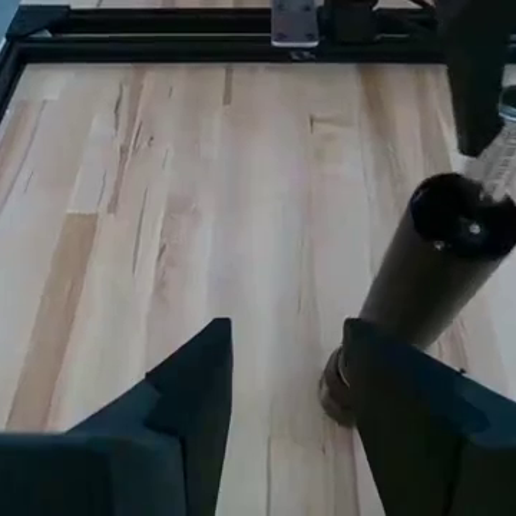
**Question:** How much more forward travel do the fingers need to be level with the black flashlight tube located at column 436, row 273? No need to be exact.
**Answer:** 6 centimeters forward.

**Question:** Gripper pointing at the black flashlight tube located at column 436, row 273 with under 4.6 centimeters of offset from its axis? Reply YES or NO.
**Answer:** NO

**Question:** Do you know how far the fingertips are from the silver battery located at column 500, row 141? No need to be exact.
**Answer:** 10 centimeters, roughly.

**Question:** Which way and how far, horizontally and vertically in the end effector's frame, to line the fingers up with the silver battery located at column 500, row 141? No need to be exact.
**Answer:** It's 7 centimeters right and 4 centimeters up.

